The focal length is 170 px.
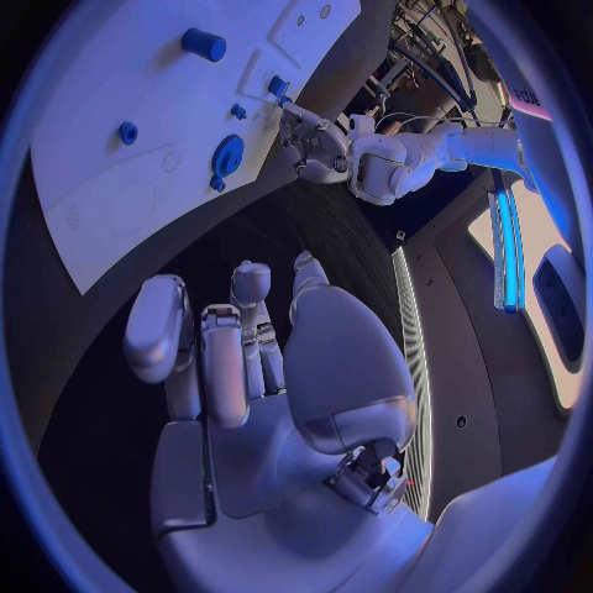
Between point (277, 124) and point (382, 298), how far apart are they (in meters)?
1.894

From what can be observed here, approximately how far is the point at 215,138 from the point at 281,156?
303 mm

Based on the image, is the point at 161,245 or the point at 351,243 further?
the point at 351,243

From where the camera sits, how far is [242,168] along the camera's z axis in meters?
0.297

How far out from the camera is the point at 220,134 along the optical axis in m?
0.176

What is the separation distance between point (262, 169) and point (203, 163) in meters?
0.244

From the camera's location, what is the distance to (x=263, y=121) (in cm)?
23.2

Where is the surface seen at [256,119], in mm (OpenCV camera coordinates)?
(-60, -235, 211)

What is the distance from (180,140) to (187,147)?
0.016 metres

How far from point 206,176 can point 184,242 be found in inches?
5.32

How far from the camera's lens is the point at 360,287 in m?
1.452

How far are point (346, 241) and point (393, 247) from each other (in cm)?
201.4

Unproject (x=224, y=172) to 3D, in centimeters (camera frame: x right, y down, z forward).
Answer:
(-10.9, -15.9, 22.5)

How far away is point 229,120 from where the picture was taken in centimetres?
16.9

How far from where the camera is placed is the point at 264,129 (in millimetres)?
253

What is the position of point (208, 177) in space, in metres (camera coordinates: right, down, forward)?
(-0.135, -0.153, 0.220)

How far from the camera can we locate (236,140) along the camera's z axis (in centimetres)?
20.1

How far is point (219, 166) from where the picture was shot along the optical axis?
8.21 inches

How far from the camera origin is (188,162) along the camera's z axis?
163mm
